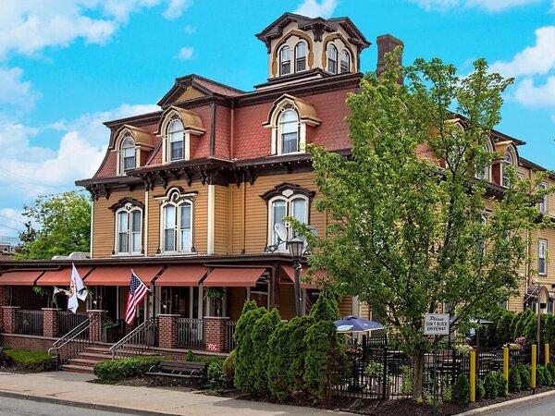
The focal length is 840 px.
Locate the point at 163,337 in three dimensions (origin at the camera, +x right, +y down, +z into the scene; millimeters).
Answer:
(-3900, 4436, 28764)

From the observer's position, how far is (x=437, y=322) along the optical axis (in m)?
18.6

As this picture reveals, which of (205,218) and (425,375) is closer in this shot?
(425,375)

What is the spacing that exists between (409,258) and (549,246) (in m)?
26.9

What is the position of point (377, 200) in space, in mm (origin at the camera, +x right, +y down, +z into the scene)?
(2249, -176, 18953)

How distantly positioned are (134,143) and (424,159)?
729 inches

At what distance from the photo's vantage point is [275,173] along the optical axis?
3139cm

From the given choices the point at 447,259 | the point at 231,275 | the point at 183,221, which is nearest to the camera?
the point at 447,259

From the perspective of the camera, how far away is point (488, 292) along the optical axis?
19738 mm

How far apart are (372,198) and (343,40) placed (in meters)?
18.7

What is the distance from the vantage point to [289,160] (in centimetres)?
3030

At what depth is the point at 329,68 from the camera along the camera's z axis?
3588 cm

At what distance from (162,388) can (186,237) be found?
9.82m

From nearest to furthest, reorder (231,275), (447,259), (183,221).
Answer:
1. (447,259)
2. (231,275)
3. (183,221)

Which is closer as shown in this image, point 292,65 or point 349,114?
point 349,114

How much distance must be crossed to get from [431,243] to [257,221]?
13059 millimetres

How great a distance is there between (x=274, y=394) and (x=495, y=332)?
12070 millimetres

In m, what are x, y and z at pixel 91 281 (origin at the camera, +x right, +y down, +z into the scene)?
(-7.04, 2.78, 31.80)

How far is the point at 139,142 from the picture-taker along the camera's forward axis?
35.3 m

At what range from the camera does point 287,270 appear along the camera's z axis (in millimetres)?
27147

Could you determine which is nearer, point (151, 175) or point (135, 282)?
point (135, 282)

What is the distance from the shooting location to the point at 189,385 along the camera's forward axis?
79.7 feet

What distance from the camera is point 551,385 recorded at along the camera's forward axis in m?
24.7
